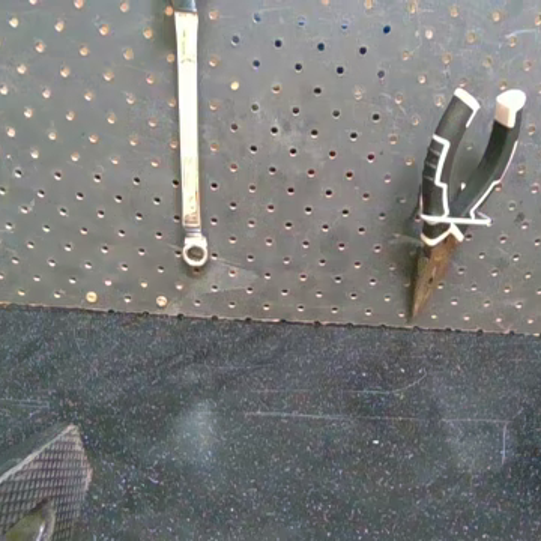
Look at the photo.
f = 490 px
For the TCP to aim directly at the wrench, the required in-plane correction is 94 mm to the left and 14 mm up.
The straight-line distance between the gripper tips and the pliers at x=444, y=218 is 240 mm.
The forward offset of the pegboard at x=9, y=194 from the gripper's fingertips along the tool axis is 239 mm.
Along the gripper's pointing direction, the wrench lies ahead of the fingertips by 244 mm.
Relative to my fingers, the pegboard is on my left.
